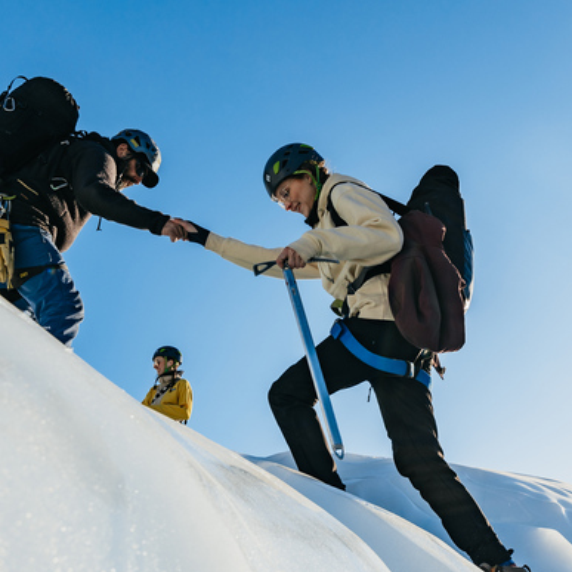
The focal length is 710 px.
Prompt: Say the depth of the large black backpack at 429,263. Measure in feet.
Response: 7.4

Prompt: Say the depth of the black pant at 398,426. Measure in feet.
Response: 7.4

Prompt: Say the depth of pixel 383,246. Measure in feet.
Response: 7.3

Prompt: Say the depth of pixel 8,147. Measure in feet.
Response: 8.5

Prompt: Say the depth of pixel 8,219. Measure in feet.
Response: 8.4

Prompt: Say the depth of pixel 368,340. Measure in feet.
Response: 7.7

